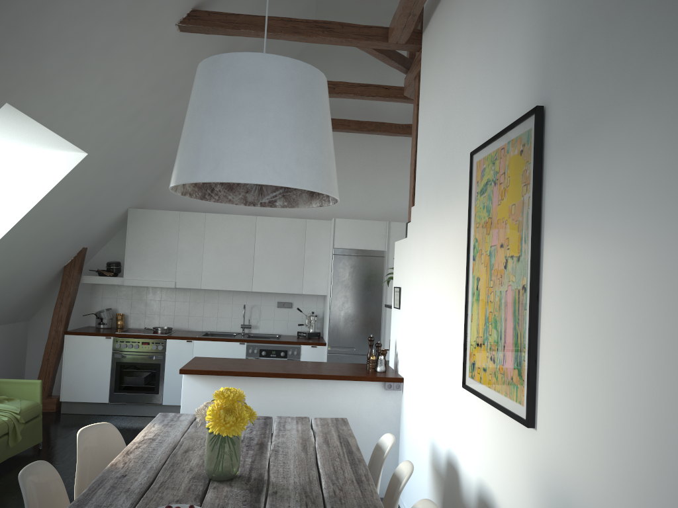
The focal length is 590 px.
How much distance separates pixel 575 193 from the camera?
75.2 inches

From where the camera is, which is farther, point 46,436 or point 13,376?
point 13,376

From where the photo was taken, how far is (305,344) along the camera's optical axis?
6.73m

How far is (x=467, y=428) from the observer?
9.47 feet

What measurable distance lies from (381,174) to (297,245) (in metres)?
1.53

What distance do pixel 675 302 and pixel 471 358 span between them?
1471 millimetres

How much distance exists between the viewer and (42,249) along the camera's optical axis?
18.9 ft

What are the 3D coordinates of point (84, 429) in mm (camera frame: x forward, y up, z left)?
(3012, -902, 1306)

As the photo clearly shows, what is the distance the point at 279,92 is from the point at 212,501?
5.02ft

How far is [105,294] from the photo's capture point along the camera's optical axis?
729cm

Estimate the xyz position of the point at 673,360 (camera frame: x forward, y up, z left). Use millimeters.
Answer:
(1383, -250, -788)

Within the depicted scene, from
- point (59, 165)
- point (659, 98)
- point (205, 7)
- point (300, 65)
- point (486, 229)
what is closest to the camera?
point (659, 98)

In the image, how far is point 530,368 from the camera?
212 cm

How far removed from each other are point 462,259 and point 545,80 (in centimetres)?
116

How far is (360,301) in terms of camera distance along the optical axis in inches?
267

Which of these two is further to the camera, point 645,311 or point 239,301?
point 239,301

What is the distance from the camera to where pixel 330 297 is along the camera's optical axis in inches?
266

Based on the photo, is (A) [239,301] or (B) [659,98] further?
(A) [239,301]

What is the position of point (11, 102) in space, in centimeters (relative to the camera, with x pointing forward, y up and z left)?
(355, 92, 198)

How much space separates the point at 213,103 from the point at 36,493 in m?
1.72

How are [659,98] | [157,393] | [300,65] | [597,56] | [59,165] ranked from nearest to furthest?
[659,98], [597,56], [300,65], [59,165], [157,393]

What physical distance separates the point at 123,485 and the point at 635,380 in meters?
1.86

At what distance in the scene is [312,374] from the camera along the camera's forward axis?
174 inches
